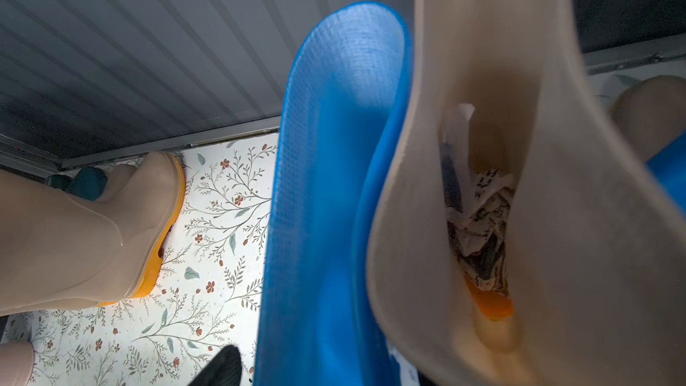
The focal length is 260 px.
- Estimate the straight-line distance from the gripper tips to the wall-side beige boot at (62, 252). Reply in plain English.
- The Euclidean distance from the gripper fingertips to the wall-side beige boot at (62, 252) is 39.9 cm.
